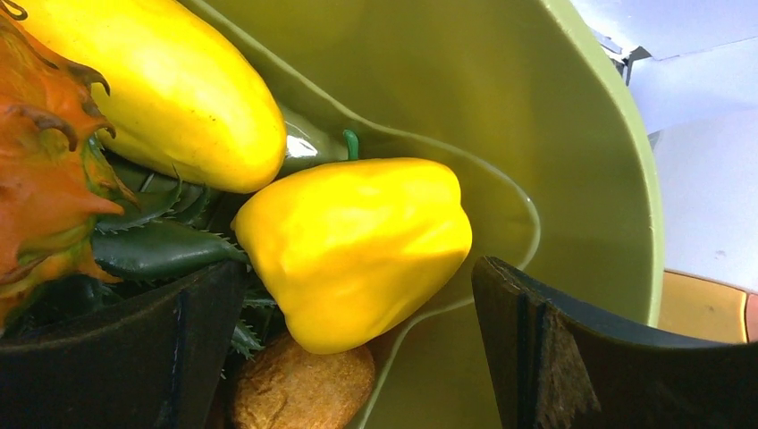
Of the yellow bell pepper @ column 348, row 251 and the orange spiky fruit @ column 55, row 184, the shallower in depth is the orange spiky fruit.
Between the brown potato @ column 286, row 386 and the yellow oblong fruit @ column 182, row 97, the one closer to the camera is the yellow oblong fruit.
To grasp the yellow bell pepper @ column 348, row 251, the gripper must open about 0.08 m.
